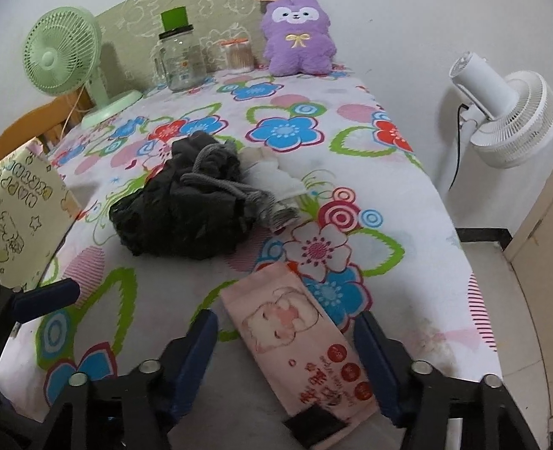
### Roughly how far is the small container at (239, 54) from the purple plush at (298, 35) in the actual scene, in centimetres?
Approx. 13.7 centimetres

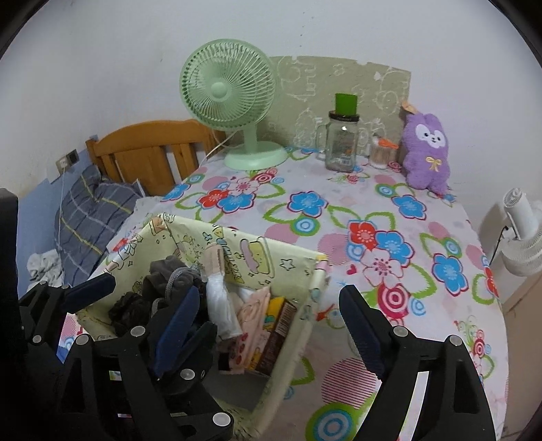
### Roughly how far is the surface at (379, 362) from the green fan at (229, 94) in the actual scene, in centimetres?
Approx. 44.3 centimetres

